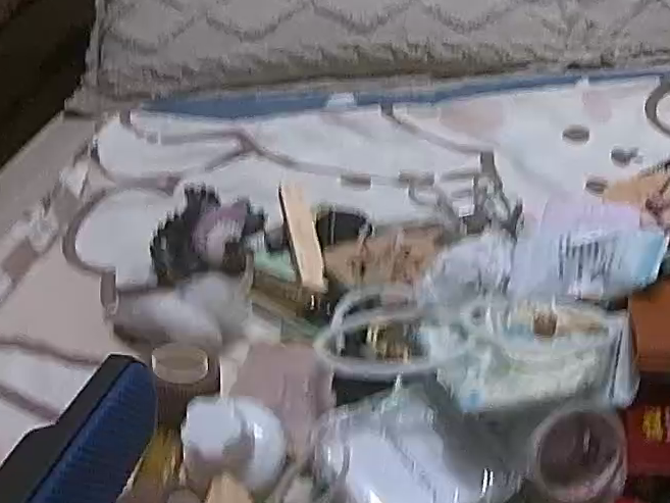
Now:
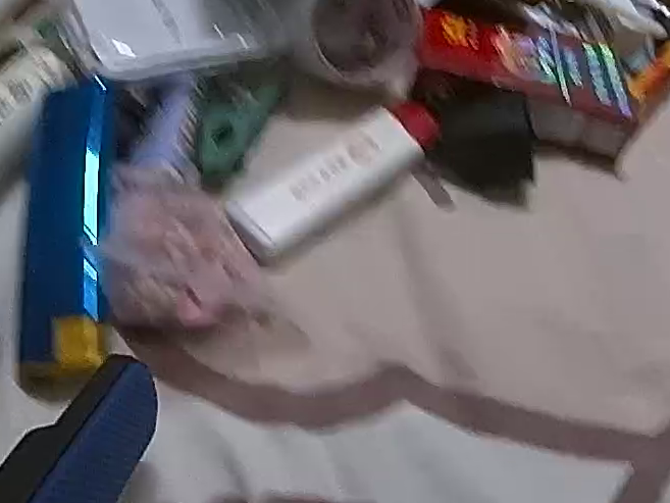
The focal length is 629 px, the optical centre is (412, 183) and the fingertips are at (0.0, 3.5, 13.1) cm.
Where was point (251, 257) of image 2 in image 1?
out of view
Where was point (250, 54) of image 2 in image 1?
[496, 501]
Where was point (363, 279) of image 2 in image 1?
out of view
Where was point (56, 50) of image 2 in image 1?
out of view
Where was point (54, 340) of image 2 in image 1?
out of view
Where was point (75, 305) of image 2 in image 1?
out of view
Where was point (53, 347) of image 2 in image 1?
out of view
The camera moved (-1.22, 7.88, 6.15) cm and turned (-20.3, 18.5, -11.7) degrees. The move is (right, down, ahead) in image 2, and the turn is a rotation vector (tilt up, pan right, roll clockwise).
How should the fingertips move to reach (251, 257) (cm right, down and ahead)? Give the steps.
Same point in image 1: out of view, so can't triangulate
Depth by eye: about 16.6 cm
Right of the camera: about -4.4 cm
Down from the camera: about 2.0 cm
Offset = (right, down, depth) - fingertips = (-4.4, 2.0, 16.6) - (0.0, 3.5, 13.1) = (-4.4, -1.5, 3.5) cm
Would the fingertips close on that exact spot? no
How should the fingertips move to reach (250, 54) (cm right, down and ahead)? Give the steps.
Same point in image 1: (496, 501)
Lens distortion: too large to triangulate
Depth by eye: about 19.9 cm
Right of the camera: about -5.3 cm
Down from the camera: about -4.2 cm
Offset = (right, down, depth) - fingertips = (-5.3, -4.2, 19.9) - (0.0, 3.5, 13.1) = (-5.3, -7.7, 6.8) cm
Would the fingertips close on that exact spot? no
